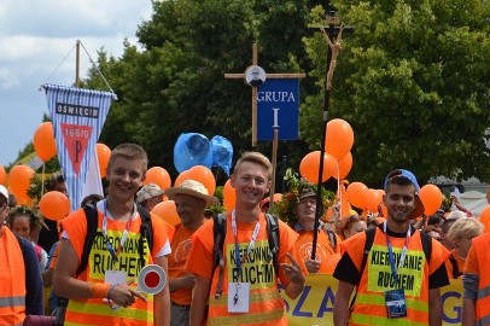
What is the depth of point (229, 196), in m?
15.875
